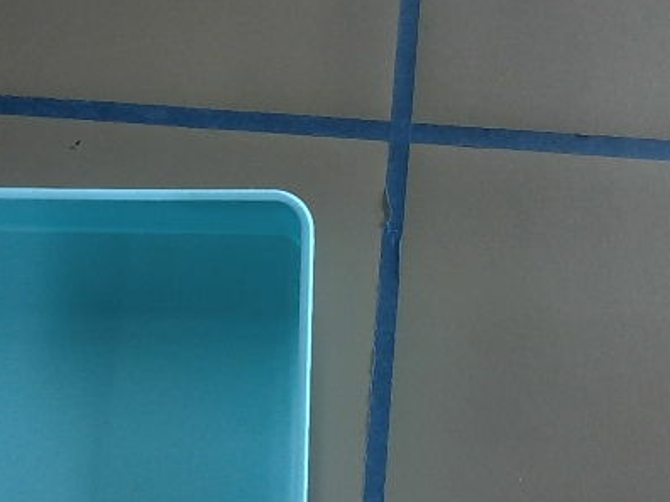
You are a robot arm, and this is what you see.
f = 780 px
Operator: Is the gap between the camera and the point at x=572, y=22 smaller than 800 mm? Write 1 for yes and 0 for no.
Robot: 1
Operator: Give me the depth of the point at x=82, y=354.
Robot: 387 mm
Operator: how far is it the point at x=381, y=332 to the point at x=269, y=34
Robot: 160 mm
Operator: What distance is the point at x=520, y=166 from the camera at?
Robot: 385 mm
